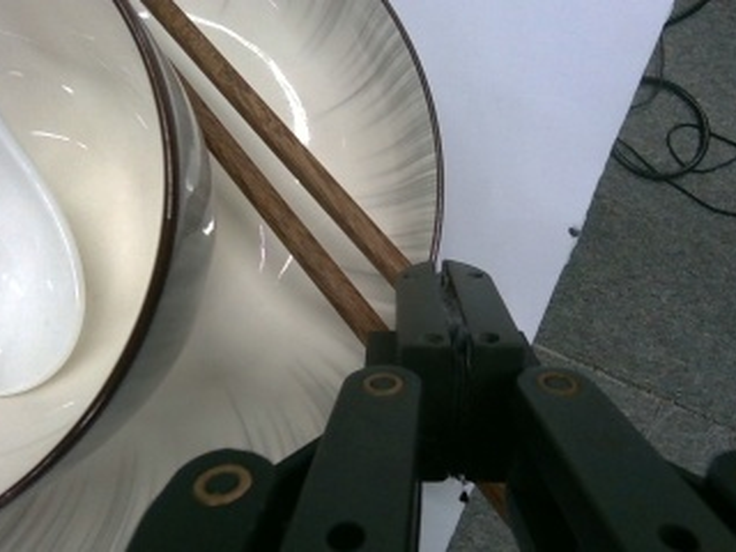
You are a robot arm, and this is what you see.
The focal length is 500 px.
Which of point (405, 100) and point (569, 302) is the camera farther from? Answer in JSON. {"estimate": "point (569, 302)"}
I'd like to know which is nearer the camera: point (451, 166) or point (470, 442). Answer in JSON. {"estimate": "point (470, 442)"}
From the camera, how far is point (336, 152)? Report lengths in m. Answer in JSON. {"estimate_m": 0.145}
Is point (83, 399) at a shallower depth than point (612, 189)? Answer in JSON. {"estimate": true}
